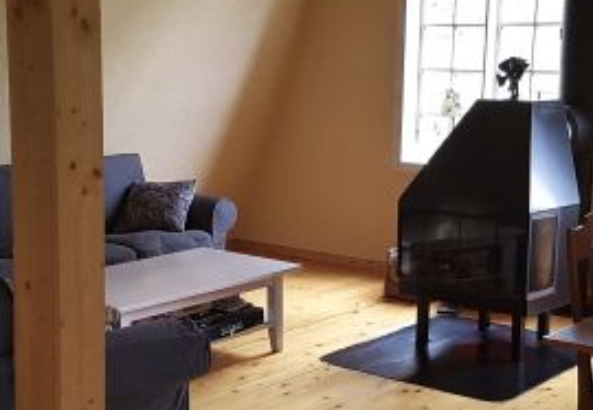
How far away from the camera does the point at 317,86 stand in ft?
24.9

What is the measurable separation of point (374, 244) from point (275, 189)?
949mm

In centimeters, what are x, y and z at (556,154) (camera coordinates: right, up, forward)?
(135, 26, 547)

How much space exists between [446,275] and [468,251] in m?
0.17

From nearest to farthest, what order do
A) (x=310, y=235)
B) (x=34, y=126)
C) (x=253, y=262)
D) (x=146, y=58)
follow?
1. (x=34, y=126)
2. (x=253, y=262)
3. (x=146, y=58)
4. (x=310, y=235)

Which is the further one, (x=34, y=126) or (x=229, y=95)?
(x=229, y=95)

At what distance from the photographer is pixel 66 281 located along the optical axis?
2.65 m

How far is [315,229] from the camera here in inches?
304

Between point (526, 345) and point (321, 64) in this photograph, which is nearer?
point (526, 345)

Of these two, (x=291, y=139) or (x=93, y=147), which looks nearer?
(x=93, y=147)

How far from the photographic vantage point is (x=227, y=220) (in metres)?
6.41

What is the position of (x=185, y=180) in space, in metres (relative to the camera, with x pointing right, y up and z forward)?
(-0.71, 0.15, 6.89)

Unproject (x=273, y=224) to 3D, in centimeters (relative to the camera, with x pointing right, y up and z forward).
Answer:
(-17, -15, 795)

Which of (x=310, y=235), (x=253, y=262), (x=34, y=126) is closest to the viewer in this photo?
(x=34, y=126)

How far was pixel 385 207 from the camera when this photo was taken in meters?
7.33

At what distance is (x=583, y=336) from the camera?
9.40 feet

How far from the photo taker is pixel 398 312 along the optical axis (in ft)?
20.6

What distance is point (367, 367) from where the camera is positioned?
16.8 ft

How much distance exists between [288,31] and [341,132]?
788 mm

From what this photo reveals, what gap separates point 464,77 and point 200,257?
2451 millimetres

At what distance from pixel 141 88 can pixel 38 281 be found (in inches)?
158

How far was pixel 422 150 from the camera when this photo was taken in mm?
7230

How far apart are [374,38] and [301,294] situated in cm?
185
